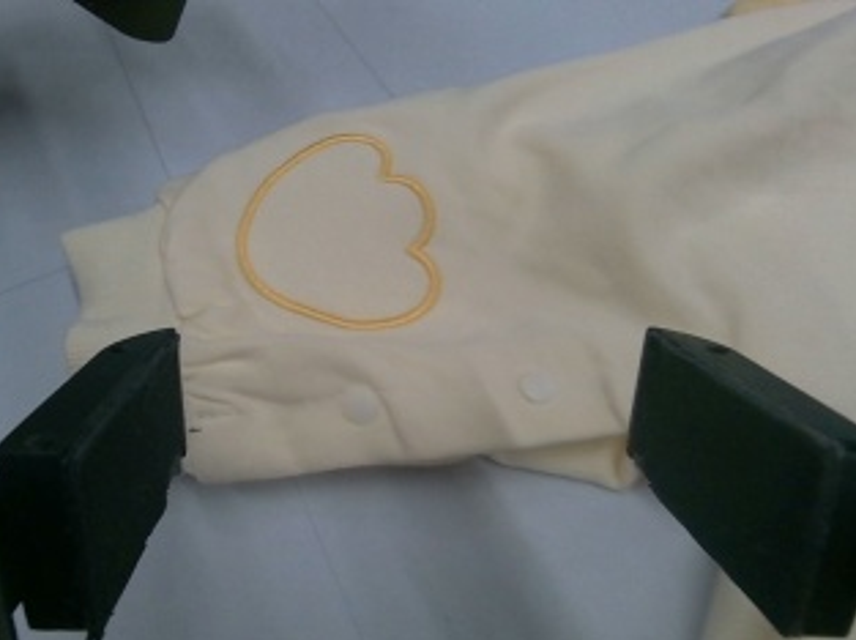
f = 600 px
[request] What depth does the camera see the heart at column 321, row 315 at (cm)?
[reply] Approx. 16.2 centimeters
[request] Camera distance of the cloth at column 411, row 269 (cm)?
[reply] Approx. 16.9 centimeters
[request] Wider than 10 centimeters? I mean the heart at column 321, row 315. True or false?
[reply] False
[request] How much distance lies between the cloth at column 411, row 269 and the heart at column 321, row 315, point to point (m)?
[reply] Approx. 0.030 meters
